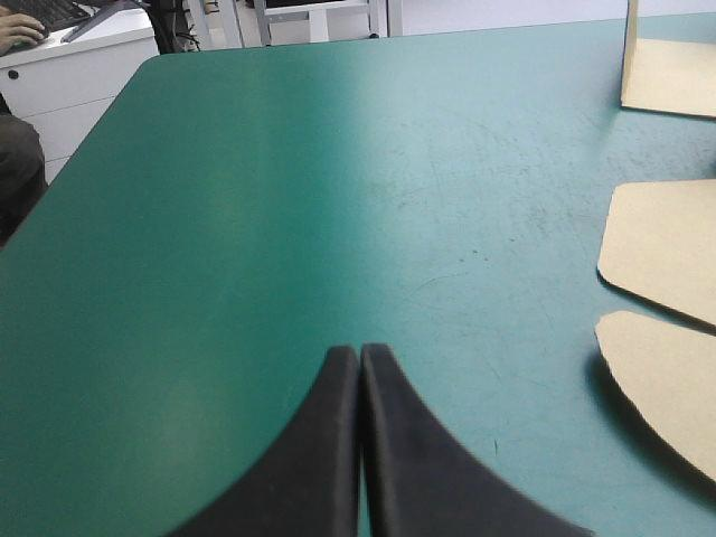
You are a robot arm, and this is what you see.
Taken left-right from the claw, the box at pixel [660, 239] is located 21 centimetres to the right.
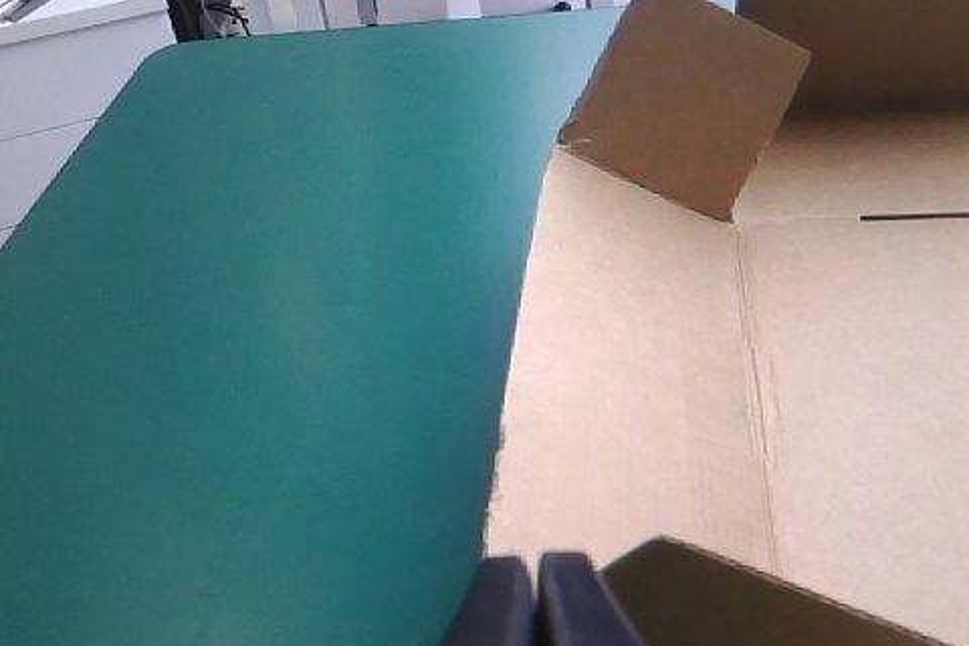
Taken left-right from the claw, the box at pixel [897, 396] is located 14 centimetres to the right.
